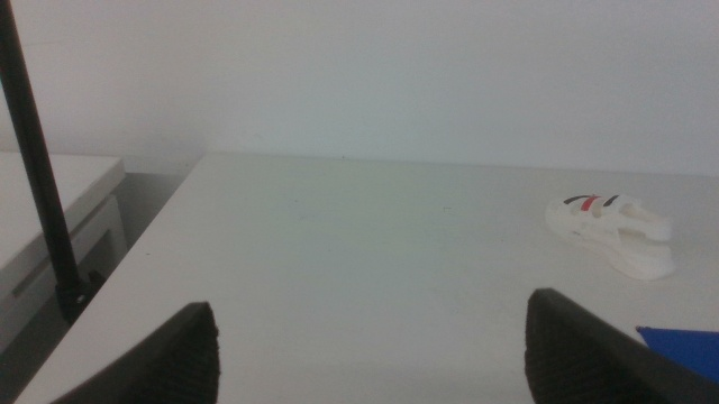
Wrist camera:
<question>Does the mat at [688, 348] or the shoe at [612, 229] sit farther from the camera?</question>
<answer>the shoe</answer>
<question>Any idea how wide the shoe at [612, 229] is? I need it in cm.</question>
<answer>roughly 6.0 cm</answer>
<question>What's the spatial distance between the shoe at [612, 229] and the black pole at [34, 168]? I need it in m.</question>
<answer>roughly 0.505 m</answer>
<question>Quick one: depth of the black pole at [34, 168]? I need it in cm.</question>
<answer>roughly 42.8 cm</answer>
